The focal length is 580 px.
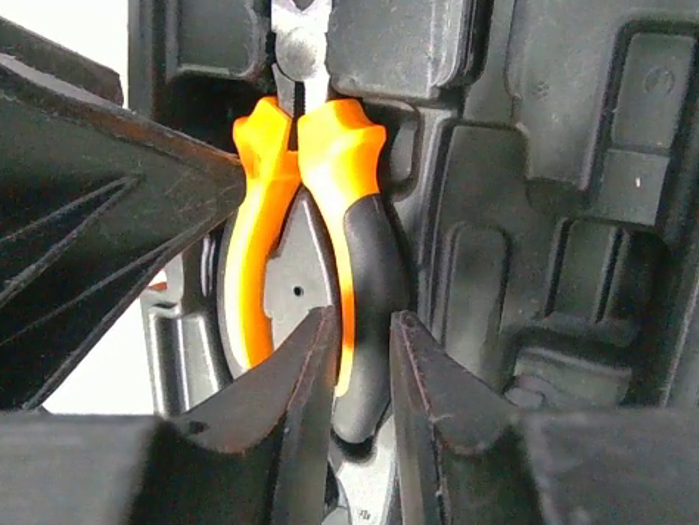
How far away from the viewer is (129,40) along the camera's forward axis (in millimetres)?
152

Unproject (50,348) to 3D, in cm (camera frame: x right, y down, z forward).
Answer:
(-5.8, 1.7, 11.3)

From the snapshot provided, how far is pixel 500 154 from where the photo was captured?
139mm

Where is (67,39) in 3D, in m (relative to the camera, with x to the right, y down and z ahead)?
(-0.101, -0.080, 0.209)

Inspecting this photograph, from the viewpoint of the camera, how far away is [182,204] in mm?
133

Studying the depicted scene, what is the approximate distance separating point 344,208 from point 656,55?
7.5 centimetres

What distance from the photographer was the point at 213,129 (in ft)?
0.547

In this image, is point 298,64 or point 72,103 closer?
point 72,103

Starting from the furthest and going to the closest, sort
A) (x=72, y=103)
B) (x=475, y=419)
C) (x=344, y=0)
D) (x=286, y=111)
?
(x=286, y=111)
(x=344, y=0)
(x=72, y=103)
(x=475, y=419)

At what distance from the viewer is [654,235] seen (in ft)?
0.419

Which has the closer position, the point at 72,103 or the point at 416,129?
the point at 72,103

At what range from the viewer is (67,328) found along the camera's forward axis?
0.117 metres

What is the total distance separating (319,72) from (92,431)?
119mm

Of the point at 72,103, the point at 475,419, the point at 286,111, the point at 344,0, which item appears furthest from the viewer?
the point at 286,111

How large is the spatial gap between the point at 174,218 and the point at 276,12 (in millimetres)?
56

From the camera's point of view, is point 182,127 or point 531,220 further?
point 182,127

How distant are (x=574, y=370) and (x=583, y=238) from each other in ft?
0.104

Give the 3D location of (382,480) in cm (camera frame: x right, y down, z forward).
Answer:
(1.0, 6.4, 17.1)

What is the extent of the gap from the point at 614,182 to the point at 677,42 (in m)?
0.028

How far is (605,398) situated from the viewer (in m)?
0.131

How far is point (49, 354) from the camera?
112 mm

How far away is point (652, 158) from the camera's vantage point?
11.2cm
